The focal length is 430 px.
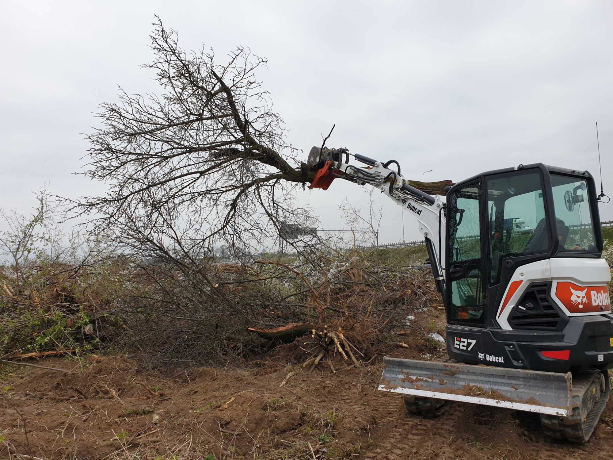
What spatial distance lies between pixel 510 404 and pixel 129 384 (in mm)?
4249

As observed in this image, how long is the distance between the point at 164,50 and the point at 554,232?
5.06 meters

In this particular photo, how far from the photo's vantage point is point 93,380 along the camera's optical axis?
5.25m

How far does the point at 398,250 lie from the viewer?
9.98m

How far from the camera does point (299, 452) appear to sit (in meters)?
3.54

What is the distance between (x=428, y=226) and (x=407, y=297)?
3.32 metres

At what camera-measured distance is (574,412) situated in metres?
3.39

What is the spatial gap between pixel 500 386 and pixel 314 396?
2.18 m

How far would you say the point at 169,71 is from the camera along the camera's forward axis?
5785 millimetres

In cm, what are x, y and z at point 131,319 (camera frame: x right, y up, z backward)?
(-282, -144, -686)

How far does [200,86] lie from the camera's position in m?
5.95

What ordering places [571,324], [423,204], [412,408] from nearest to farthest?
[571,324]
[412,408]
[423,204]

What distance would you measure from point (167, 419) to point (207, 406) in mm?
468

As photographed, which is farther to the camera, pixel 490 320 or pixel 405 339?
pixel 405 339

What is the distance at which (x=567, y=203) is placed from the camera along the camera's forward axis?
3.96 m

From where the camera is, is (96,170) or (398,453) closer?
(398,453)

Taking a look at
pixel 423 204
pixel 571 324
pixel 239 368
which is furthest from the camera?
pixel 239 368

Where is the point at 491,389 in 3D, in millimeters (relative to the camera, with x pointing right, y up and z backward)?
(1572, -1361, -3631)

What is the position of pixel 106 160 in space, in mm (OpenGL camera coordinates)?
(-2959, 1023, -6309)

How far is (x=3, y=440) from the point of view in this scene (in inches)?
122

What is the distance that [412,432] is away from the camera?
13.4 feet

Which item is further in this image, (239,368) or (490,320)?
(239,368)

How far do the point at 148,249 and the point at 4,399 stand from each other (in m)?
2.42
